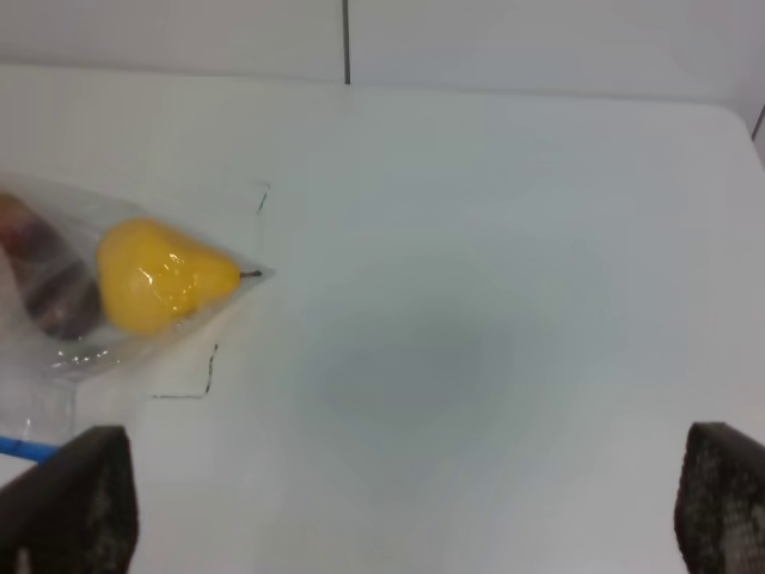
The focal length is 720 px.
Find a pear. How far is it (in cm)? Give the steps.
Pixel: (157, 275)
Edge pixels: (101, 299), (202, 244)
Apparent size = sqrt((202 - 101)^2 + (299 - 244)^2) = 115 px
True size ≈ 7.5 cm
Distance = focal length * true size / apparent size = 720 * 7.5 / 115 = 47.0 cm
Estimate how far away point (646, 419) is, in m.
0.45
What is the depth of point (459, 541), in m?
0.39
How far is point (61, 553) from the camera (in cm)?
9.7
